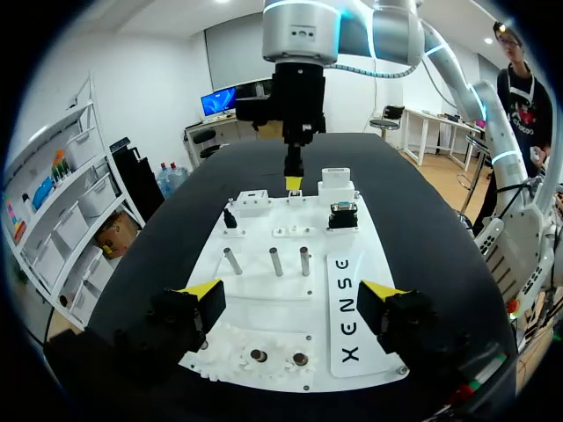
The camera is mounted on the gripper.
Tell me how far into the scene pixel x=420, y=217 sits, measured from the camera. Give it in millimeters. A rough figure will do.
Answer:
259 millimetres.
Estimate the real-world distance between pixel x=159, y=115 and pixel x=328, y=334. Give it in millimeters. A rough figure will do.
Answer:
2654 millimetres.
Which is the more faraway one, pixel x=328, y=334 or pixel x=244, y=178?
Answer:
Pixel x=244, y=178.
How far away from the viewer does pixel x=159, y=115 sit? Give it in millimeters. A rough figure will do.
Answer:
1664 millimetres.
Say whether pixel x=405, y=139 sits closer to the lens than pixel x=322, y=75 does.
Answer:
No.
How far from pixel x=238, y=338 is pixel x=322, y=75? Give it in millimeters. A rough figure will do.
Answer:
298 millimetres.
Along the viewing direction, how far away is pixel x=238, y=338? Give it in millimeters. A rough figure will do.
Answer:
145 millimetres.
